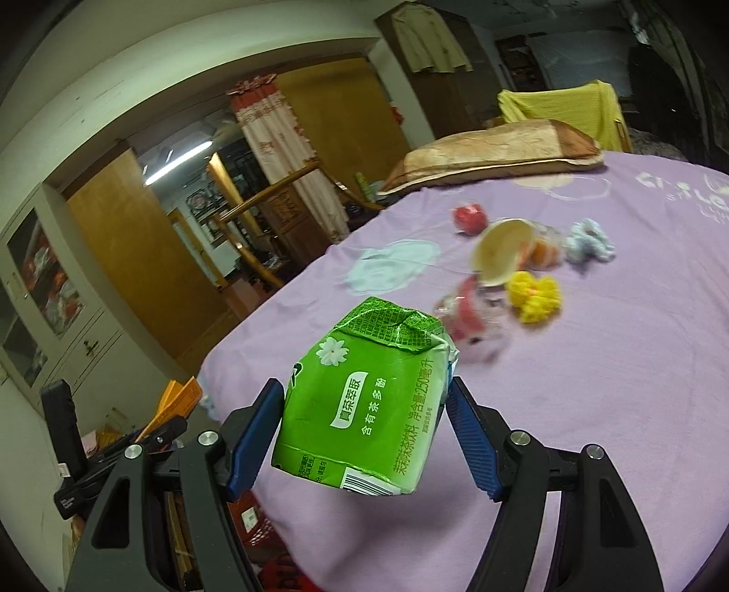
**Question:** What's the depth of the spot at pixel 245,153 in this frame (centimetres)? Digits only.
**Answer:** 323.7

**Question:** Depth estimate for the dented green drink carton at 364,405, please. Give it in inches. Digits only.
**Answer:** 3.8

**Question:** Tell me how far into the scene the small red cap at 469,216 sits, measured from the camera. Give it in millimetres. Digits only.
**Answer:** 367

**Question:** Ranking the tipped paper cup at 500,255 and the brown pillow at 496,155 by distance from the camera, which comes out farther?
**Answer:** brown pillow

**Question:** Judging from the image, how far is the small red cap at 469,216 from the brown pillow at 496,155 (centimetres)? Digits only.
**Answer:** 29.9

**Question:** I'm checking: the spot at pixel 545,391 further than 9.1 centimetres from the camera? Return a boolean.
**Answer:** True

